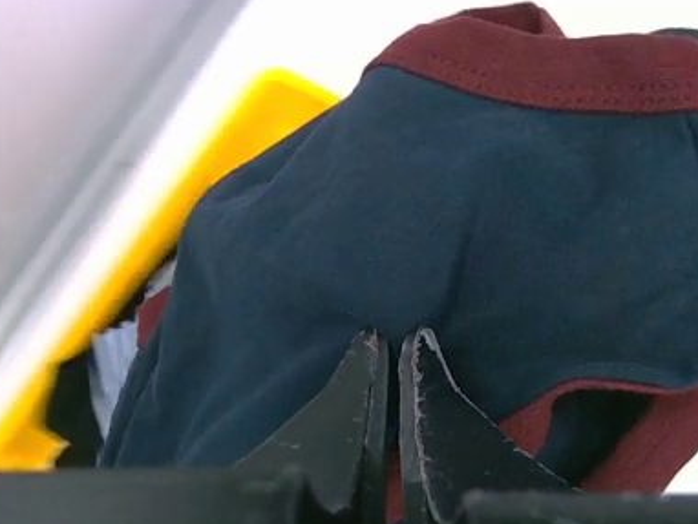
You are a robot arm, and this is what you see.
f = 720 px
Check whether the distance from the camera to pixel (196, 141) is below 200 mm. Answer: No
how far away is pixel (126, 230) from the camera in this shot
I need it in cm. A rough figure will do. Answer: About 56 cm from the camera.
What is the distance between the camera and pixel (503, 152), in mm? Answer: That's 145 mm.
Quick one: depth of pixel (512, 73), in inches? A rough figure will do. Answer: Looks like 6 in.
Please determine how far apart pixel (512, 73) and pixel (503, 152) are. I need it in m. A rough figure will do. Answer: Around 0.02 m.
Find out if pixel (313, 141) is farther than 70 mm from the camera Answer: Yes
